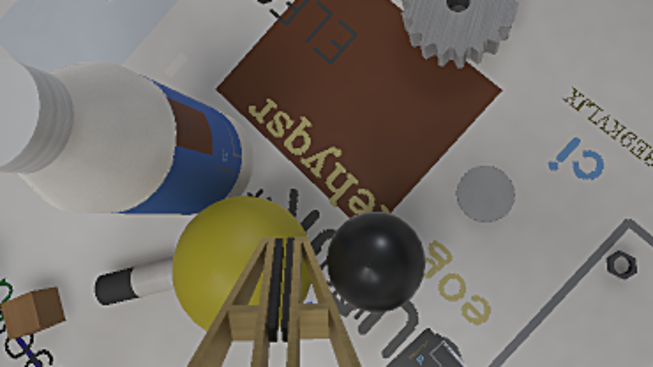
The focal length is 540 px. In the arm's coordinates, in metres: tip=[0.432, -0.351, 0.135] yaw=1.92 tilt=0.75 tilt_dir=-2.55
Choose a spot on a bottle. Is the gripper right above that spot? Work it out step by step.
Bottle: at (96, 138)
Going straight down, the gripper lands at: (334, 236)
Error right in the picture ≈ -0.054 m
Error up in the picture ≈ 0.031 m
Picture right, in the arm's axes = (cos(yaw), sin(yaw)) = (cos(1.92), sin(1.92)) = (-0.342, 0.940)
Picture up, in the arm's axes = (-sin(yaw), cos(yaw)) = (-0.940, -0.342)
Move = error right × picture right + error up × picture up = -0.054 × (-0.342, 0.940) + 0.031 × (-0.940, -0.342) = (-0.011, -0.061) m
New position = tip + move = (0.432, -0.351) + (-0.011, -0.061) = (0.421, -0.412) m
Length of the move = √((-0.011)² + (-0.061)²) = 0.062 m
Lined up (within 0.02 m)? 0.062 ≥ 0.02, so no
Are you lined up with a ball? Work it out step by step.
Ball: at (376, 262)
Going straight down, the gripper lands at: (334, 236)
Error right in the picture ≈ 0.018 m
Error up in the picture ≈ -0.010 m
Picture right, in the arm's axes = (cos(yaw), sin(yaw)) = (cos(1.92), sin(1.92)) = (-0.342, 0.940)
Picture up, in the arm's axes = (-sin(yaw), cos(yaw)) = (-0.940, -0.342)
Move = error right × picture right + error up × picture up = 0.018 × (-0.342, 0.940) + (-0.010) × (-0.940, -0.342) = (0.003, 0.020) m
New position = tip + move = (0.432, -0.351) + (0.003, 0.020) = (0.435, -0.331) m
Length of the move = √(0.003² + 0.020²) = 0.02022 m
Lined up (within 0.02 m)? 0.02022 ≥ 0.02, so no
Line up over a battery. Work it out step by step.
Battery: at (135, 283)
Going straight down, the gripper lands at: (334, 236)
Error right in the picture ≈ -0.096 m
Error up in the picture ≈ -0.019 m
Picture right, in the arm's axes = (cos(yaw), sin(yaw)) = (cos(1.92), sin(1.92)) = (-0.342, 0.940)
Picture up, in the arm's axes = (-sin(yaw), cos(yaw)) = (-0.940, -0.342)
Move = error right × picture right + error up × picture up = -0.096 × (-0.342, 0.940) + (-0.019) × (-0.940, -0.342) = (0.051, -0.084) m
New position = tip + move = (0.432, -0.351) + (0.051, -0.084) = (0.483, -0.435) m
Length of the move = √(0.051² + (-0.084)²) = 0.098 m
Lined up to begin with (within 0.02 m)? 0.098 ≥ 0.02, so no
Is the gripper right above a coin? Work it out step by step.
Coin: at (486, 194)
Going straight down, the gripper lands at: (334, 236)
Error right in the picture ≈ 0.061 m
Error up in the picture ≈ 0.015 m
Picture right, in the arm's axes = (cos(yaw), sin(yaw)) = (cos(1.92), sin(1.92)) = (-0.342, 0.940)
Picture up, in the arm's axes = (-sin(yaw), cos(yaw)) = (-0.940, -0.342)
Move = error right × picture right + error up × picture up = 0.061 × (-0.342, 0.940) + 0.015 × (-0.940, -0.342) = (-0.035, 0.052) m
New position = tip + move = (0.432, -0.351) + (-0.035, 0.052) = (0.397, -0.299) m
Length of the move = √((-0.035)² + 0.052²) = 0.063 m
Lined up (within 0.02 m)? 0.063 ≥ 0.02, so no
